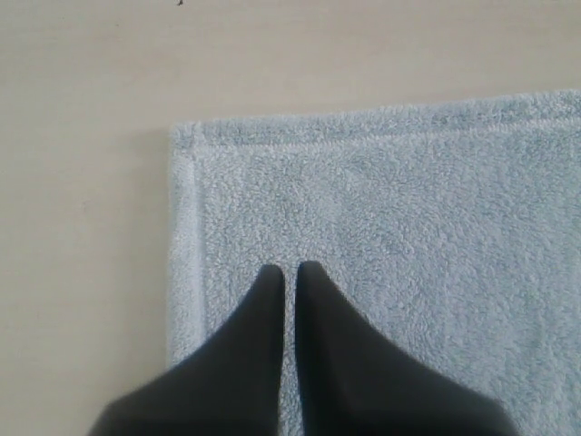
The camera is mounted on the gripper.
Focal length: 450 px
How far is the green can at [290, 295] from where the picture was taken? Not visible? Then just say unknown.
unknown

Where in the image do you see the towel, and how far from the camera (in millimeters)? Not visible? Then just say unknown.
[263, 209], 250mm

